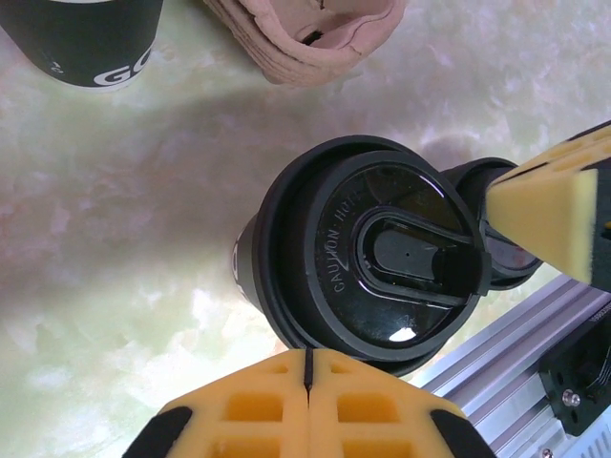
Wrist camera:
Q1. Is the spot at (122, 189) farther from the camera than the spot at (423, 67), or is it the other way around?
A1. the spot at (423, 67)

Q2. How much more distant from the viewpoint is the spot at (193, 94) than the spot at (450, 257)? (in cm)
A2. about 9.4 centimeters

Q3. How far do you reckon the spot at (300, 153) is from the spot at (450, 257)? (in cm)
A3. about 14.3 centimeters

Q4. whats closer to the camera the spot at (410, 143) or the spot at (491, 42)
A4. the spot at (410, 143)

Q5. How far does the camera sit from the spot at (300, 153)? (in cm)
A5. about 25.0 centimeters

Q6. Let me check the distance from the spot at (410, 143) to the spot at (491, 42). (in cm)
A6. about 14.2 centimeters

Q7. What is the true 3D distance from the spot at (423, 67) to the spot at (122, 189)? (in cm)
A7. about 24.2 centimeters

